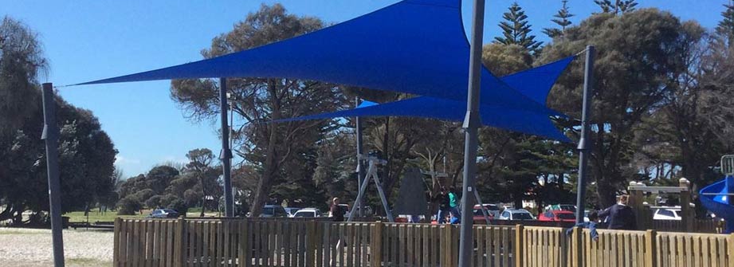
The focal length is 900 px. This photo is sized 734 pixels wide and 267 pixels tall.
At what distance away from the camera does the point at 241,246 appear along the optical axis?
14.2 meters

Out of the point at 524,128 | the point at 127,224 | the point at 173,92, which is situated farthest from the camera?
the point at 173,92

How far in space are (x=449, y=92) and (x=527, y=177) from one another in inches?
1375

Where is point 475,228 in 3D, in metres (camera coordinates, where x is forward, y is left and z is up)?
(13.21, -1.58, -1.39)

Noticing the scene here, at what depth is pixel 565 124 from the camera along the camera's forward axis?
4114 cm

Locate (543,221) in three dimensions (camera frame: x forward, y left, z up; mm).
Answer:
(19899, -3871, -1944)

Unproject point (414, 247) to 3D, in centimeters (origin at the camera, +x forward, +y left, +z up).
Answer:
(1360, -71, -172)

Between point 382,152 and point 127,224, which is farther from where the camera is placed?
point 382,152

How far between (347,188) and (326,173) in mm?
1837

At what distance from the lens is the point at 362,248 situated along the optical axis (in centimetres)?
1380

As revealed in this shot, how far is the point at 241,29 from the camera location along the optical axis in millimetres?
32259

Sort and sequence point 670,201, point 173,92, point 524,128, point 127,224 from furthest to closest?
point 670,201 > point 173,92 > point 524,128 > point 127,224

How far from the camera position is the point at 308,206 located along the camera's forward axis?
5983 cm

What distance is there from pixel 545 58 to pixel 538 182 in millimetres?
14499

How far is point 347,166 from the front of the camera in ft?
183

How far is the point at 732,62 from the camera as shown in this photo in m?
36.6

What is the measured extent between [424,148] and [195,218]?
2398 cm

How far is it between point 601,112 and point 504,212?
6.21 metres

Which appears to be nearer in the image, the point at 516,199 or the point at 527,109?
the point at 527,109

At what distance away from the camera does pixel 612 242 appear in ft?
36.6

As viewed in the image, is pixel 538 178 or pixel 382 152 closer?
pixel 382 152

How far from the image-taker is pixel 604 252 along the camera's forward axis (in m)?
11.3

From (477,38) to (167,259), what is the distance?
6.16 meters
